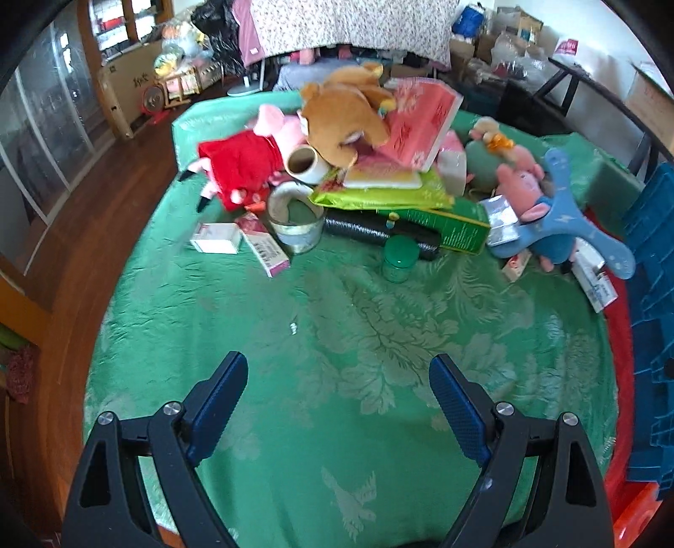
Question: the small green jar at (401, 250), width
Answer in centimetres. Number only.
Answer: 3.9

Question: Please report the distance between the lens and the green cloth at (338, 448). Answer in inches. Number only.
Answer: 8.8

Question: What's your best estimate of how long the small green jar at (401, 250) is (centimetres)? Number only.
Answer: 5.7

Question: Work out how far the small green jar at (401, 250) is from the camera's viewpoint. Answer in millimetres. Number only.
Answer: 294

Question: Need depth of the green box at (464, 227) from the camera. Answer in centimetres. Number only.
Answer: 31.2

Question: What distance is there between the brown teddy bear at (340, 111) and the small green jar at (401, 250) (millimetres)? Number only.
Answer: 185

